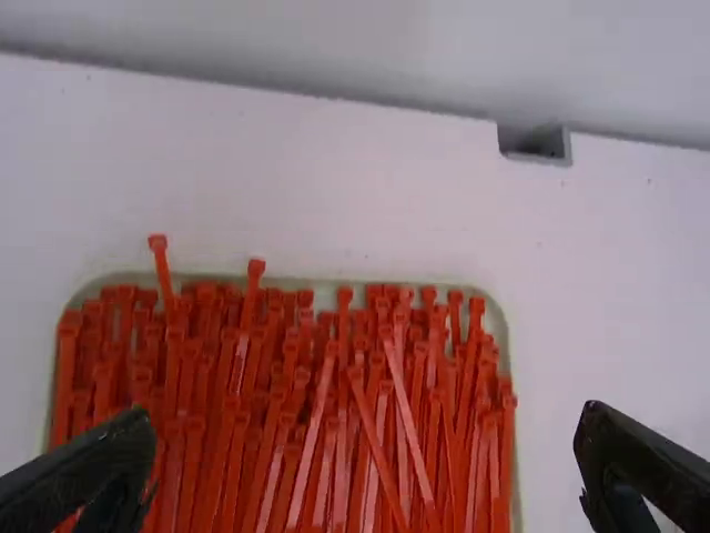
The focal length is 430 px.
the point at (459, 267) observed depth (mm): 302
3D dist the point at (459, 267) to the point at (685, 442) (mm): 218
spatial distance the point at (612, 331) to the point at (485, 485) (mm): 155
the small grey bracket at pixel (535, 140)-the point at (614, 78) closer to camera: point at (614, 78)
the small grey bracket at pixel (535, 140) to the point at (614, 78) dist (mm): 74
depth to the point at (647, 122) (mm): 375
d(the point at (647, 122), the point at (363, 18)) (mm): 274
which farther the point at (363, 18) vs the point at (612, 331): point at (612, 331)
